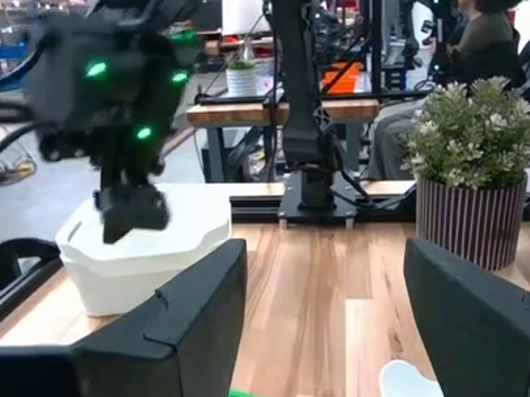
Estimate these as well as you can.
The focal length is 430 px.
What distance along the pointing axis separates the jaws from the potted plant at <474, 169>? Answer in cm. Roughly 37.1 centimetres.
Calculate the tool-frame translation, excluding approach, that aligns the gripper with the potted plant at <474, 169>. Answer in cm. Move 19.8 centimetres to the right and 9.5 centimetres down.
